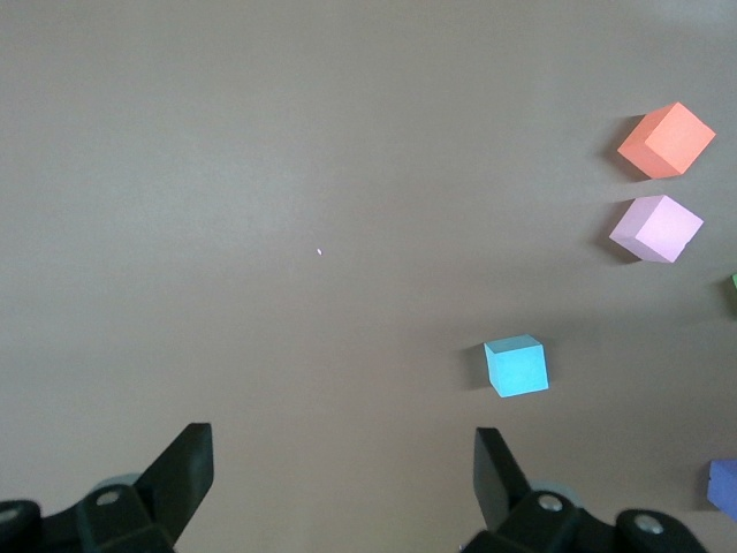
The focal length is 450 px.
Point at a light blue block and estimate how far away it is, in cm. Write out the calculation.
Location: (515, 360)
Endpoints: (511, 338), (522, 393)
Apparent size = √((522 - 511)² + (393 - 338)²) = 56 px
Actual size ≈ 7.3 cm
Depth = focal length × actual size / apparent size = 450 × 7.3 / 56 = 58.7 cm
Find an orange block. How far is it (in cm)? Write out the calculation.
Location: (669, 138)
Endpoints: (641, 120), (691, 162)
Apparent size = √((691 - 641)² + (162 - 120)²) = 65 px
Actual size ≈ 8.0 cm
Depth = focal length × actual size / apparent size = 450 × 8.0 / 65 = 55.4 cm
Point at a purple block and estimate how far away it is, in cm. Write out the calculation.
Location: (656, 227)
Endpoints: (629, 210), (683, 248)
Apparent size = √((683 - 629)² + (248 - 210)²) = 66 px
Actual size ≈ 7.9 cm
Depth = focal length × actual size / apparent size = 450 × 7.9 / 66 = 53.9 cm
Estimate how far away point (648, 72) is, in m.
0.576
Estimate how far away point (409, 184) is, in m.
0.593
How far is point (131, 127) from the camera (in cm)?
58.4
